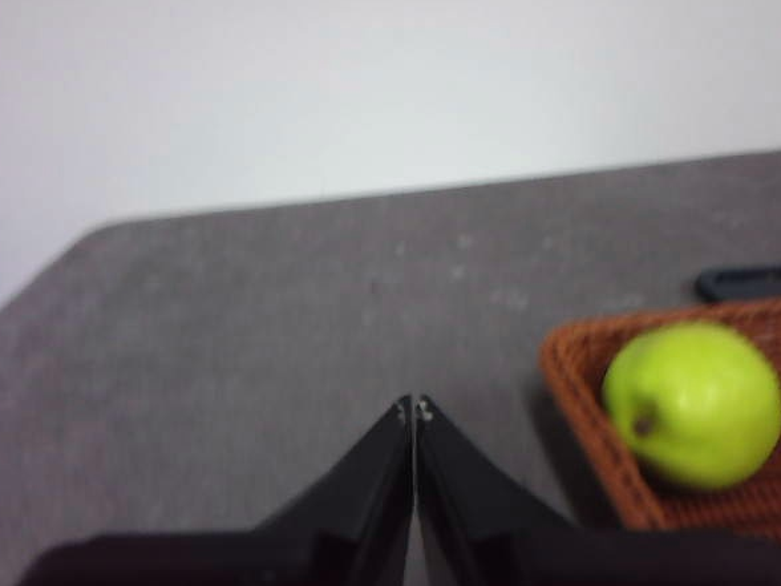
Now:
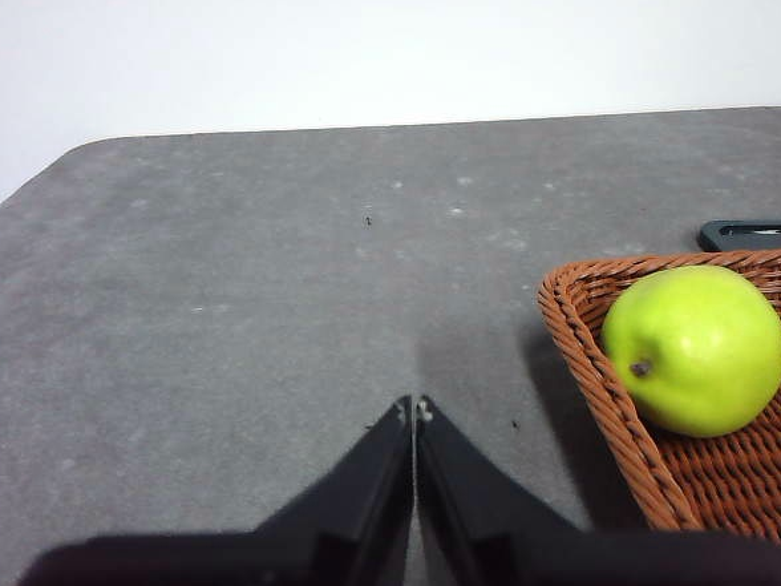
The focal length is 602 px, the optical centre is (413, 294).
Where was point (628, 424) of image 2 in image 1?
[631, 483]
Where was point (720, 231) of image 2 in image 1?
[716, 280]
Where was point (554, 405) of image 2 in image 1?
[562, 464]
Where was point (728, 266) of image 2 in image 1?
[721, 319]
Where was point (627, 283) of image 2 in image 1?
[624, 342]
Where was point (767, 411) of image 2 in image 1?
[768, 463]
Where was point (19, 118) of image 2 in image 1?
[36, 204]
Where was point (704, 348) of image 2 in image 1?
[700, 404]
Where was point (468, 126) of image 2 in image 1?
[466, 188]
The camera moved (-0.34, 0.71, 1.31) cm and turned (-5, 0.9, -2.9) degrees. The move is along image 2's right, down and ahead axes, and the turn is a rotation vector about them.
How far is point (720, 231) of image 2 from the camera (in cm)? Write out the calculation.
Same point in image 1: (716, 280)
Lens distortion: small
With the camera's turn undone = (716, 280) rotated by (5, -0.9, 2.9) degrees = (707, 243)
Disparity in x = 707 - 720 = -13 px
Pixels from centre = 707 - 413 = 294 px
Depth = (focal length × move right - pixels from centre × move ahead) / disparity = (602 × (-0.34) - 294 × 1.31) / (-13) = (-204.68 - 385.14) / (-13) = -589.82 / (-13) = 45.4 cm
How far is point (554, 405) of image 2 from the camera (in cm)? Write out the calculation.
Same point in image 1: (562, 464)
Lens distortion: small
With the camera's turn undone = (562, 464) rotated by (5, -0.9, 2.9) degrees = (542, 415)
Disparity in x = 542 - 554 = -12 px
Pixels from centre = 542 - 413 = 129 px
Depth = (focal length × move right - pixels from centre × move ahead) / disparity = (602 × (-0.34) - 129 × 1.31) / (-12) = (-204.68 - 168.99) / (-12) = -373.67 / (-12) = 31.1 cm
